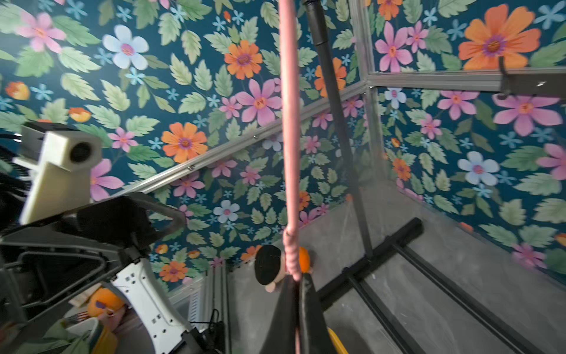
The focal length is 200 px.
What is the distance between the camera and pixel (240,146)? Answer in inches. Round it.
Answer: Around 24 in.
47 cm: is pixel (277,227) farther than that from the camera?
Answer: Yes
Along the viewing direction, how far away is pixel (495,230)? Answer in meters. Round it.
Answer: Pixel (495,230) sits about 0.52 m away.
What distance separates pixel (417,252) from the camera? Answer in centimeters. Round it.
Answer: The depth is 57 cm.
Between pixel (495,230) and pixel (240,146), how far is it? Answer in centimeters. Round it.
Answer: Roughly 73 cm.
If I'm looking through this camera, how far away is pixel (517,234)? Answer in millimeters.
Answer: I'd estimate 474 mm.
